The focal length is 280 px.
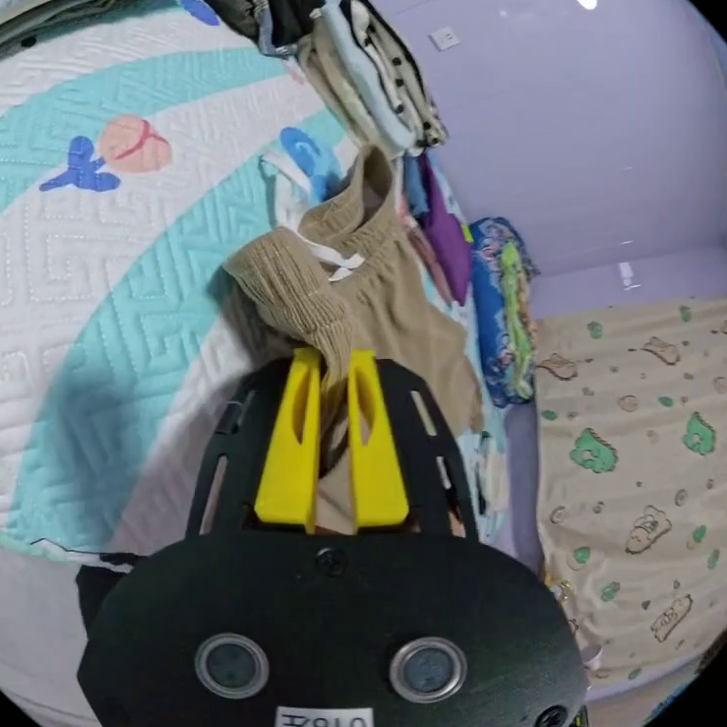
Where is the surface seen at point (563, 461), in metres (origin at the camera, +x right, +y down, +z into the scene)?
(1.005, 0.498, 1.140)

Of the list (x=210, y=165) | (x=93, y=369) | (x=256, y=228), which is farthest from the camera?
(x=256, y=228)

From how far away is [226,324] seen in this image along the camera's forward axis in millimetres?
176

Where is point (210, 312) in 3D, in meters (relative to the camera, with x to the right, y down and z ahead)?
(-0.102, -0.034, 0.164)

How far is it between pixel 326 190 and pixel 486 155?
1.436 m

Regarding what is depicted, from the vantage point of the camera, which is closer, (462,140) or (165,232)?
(165,232)

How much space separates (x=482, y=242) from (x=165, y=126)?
1598mm

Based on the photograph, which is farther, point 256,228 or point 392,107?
point 392,107

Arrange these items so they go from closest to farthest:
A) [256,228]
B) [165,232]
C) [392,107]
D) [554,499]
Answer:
1. [165,232]
2. [256,228]
3. [392,107]
4. [554,499]

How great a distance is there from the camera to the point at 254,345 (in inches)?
7.78

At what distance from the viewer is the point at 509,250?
141.8 cm

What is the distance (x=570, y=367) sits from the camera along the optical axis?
4.397ft

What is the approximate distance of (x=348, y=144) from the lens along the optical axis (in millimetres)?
400

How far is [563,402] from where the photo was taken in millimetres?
1262

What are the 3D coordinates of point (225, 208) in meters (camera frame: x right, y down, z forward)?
(-0.106, -0.121, 0.177)

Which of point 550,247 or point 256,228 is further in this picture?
point 550,247

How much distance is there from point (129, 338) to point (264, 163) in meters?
0.218

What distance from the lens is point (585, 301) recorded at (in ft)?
4.907

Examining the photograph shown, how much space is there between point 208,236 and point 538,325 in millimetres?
1885

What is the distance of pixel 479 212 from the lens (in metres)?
1.477

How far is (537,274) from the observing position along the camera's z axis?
1719mm

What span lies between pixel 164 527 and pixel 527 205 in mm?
1987

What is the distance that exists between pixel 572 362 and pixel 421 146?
1481 mm
